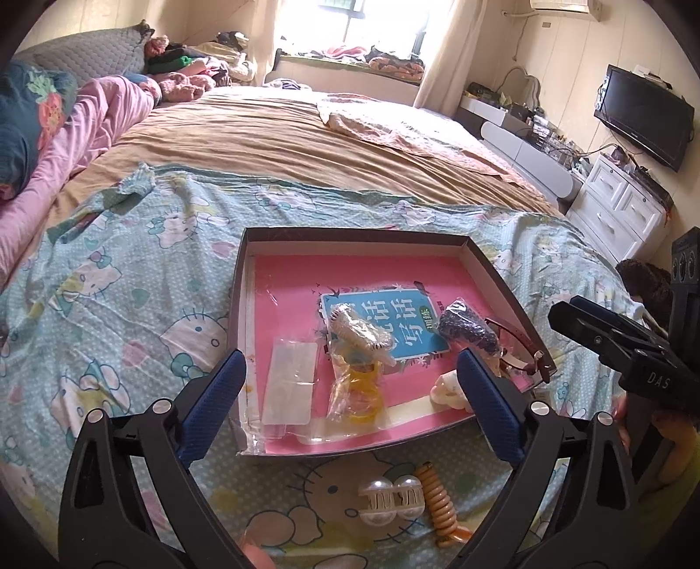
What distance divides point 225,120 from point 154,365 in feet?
2.600

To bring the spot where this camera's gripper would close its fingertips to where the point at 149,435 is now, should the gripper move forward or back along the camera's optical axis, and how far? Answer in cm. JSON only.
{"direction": "back", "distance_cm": 7.9}

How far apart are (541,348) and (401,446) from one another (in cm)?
19.0

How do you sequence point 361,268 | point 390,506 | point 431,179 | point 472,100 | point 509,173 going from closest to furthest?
point 390,506
point 361,268
point 431,179
point 509,173
point 472,100

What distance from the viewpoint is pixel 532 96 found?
64.65 inches

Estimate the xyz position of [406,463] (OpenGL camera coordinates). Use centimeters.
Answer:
(4.4, -14.3, -17.1)

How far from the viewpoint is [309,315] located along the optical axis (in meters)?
0.255

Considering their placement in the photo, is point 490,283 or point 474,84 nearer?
point 490,283

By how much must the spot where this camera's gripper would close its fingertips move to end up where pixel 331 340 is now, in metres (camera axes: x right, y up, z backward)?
(-0.016, -0.019, -0.103)

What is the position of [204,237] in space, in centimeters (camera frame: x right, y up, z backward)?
(-17.8, 5.1, -29.5)

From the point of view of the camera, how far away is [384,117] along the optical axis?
1.015m

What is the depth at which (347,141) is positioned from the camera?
2.174 feet

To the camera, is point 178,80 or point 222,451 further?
point 178,80

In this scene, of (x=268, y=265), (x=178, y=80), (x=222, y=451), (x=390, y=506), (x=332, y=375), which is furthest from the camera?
(x=178, y=80)

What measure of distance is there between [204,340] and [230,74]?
2222 mm

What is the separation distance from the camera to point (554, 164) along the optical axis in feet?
4.130

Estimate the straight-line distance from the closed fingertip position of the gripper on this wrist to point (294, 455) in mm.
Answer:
76

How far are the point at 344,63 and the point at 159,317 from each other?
284.2 cm

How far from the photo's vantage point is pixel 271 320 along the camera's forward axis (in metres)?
0.243

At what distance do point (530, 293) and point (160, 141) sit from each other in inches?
35.24

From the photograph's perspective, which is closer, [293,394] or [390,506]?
[390,506]

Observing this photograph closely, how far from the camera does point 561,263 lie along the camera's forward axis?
44.3cm

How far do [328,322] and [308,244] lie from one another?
0.333 feet

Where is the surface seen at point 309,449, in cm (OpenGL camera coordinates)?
(-2.9, -12.1, -16.3)

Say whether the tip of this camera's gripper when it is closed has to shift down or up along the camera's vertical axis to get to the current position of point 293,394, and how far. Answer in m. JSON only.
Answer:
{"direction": "down", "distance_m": 0.047}

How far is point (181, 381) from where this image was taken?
0.176m

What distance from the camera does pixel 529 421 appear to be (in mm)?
62
